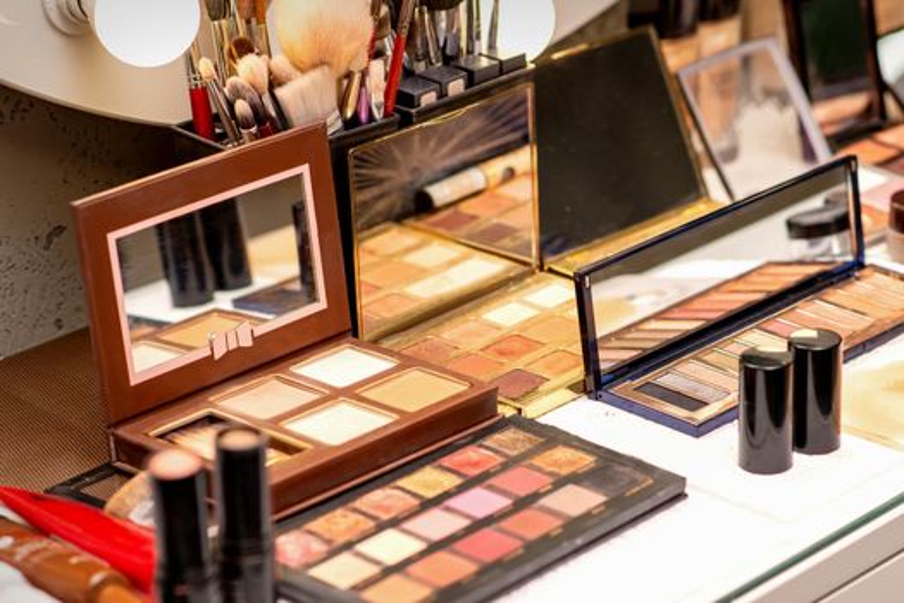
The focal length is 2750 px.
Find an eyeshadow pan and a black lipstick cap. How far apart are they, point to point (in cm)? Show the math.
Eyeshadow pan: at (414, 390), depth ~ 127.0 cm
Black lipstick cap: at (817, 390), depth ~ 125.5 cm
Difference in the image plane ~ 18.4 cm
Depth difference = 127.0 - 125.5 = 1.5 cm
Straight-line distance = sqrt(difference in the image plane**2 + depth difference**2) = sqrt(18.4**2 + 1.5**2) = 18.5 cm
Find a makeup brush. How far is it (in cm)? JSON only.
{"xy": [217, 99], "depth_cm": 128.7}
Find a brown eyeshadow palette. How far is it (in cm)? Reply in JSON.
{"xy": [322, 412], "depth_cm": 125.1}
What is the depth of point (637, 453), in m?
1.27
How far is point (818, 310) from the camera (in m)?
1.38
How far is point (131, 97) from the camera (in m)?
1.32
